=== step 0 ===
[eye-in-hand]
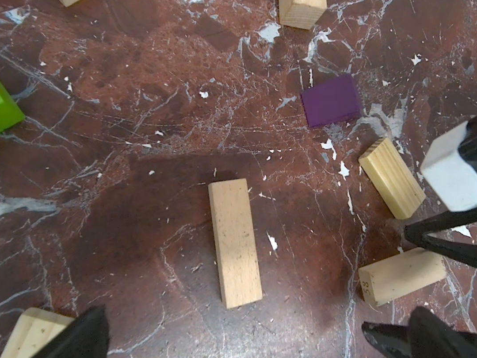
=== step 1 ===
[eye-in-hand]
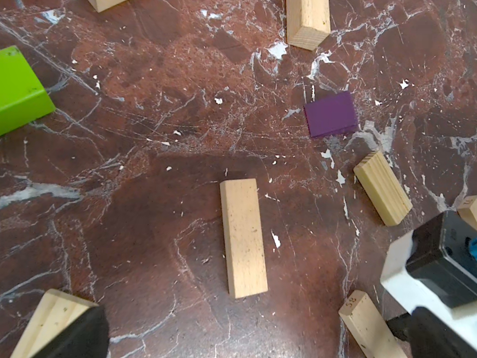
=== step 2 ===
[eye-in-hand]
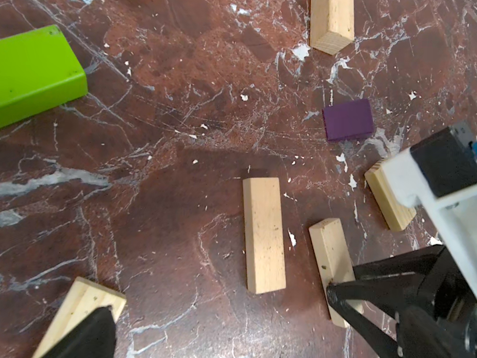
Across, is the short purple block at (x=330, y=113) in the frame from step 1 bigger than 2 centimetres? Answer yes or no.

yes

